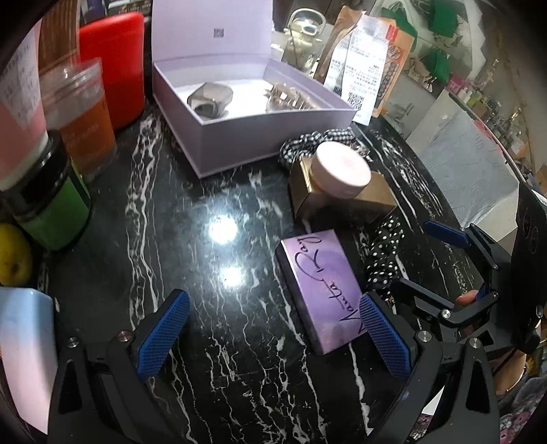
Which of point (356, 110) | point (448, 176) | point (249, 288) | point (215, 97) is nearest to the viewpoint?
point (249, 288)

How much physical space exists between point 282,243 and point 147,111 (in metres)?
0.26

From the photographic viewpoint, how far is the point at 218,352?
11.8cm

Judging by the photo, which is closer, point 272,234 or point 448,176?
point 272,234

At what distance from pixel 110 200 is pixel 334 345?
8.55 inches

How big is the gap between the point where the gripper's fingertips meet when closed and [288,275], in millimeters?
24

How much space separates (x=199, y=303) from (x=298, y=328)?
0.07 meters

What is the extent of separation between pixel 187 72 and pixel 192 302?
33.8cm

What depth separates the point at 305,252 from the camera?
15.4 centimetres

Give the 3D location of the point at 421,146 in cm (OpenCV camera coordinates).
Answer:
(123.4, -70.8, 131.2)

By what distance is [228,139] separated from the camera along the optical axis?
0.17 m

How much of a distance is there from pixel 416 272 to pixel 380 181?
0.11m

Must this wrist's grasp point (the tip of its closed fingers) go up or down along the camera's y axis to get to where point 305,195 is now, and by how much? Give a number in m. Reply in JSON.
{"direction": "up", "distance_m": 0.063}

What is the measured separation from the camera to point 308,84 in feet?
0.91

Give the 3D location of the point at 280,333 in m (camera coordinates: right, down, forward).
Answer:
(0.006, 0.072, 0.136)

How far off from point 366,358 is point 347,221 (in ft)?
0.43

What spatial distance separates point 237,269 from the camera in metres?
0.15

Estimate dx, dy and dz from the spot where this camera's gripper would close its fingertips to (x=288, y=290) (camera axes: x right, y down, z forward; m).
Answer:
(0.012, 0.010, 0.023)

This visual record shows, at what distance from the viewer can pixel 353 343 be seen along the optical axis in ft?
0.47

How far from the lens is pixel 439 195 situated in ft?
1.04

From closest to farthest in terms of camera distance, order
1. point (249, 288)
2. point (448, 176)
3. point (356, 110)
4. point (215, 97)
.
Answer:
1. point (249, 288)
2. point (215, 97)
3. point (356, 110)
4. point (448, 176)

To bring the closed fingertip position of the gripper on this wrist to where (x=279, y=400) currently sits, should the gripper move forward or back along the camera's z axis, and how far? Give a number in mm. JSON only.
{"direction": "back", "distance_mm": 21}

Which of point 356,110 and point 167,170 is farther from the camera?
point 356,110

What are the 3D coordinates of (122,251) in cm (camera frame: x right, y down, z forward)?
(-11.6, 1.5, 13.2)

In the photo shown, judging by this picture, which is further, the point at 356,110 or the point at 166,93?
the point at 356,110

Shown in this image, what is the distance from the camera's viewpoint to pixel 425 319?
0.10 metres

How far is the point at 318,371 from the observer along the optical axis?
0.13 m
